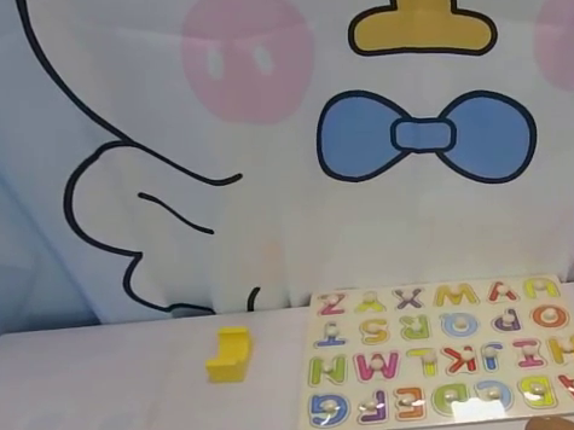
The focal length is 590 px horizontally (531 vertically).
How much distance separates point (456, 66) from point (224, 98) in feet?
0.679

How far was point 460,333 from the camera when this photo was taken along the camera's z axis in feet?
1.952

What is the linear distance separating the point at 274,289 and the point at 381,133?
236 millimetres

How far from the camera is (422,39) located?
53.7 centimetres

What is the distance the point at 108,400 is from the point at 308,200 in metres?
0.299

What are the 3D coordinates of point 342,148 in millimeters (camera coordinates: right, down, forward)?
(56, -74, 609)

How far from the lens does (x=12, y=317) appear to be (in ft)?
2.502

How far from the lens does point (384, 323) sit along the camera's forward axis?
25.00 inches

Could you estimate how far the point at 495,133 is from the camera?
22.06 inches

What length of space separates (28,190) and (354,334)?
34.3cm

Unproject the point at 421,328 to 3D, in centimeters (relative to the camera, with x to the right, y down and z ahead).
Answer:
(14.3, 13.5, 61.6)

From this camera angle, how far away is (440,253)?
2.182 ft

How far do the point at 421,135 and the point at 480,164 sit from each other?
68 millimetres

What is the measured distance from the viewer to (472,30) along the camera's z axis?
517 millimetres

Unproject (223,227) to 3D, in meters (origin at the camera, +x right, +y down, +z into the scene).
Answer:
(-0.064, 0.016, 0.663)

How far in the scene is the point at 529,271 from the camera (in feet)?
2.159

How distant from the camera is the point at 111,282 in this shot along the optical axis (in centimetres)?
68.9

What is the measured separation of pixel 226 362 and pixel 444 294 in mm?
255
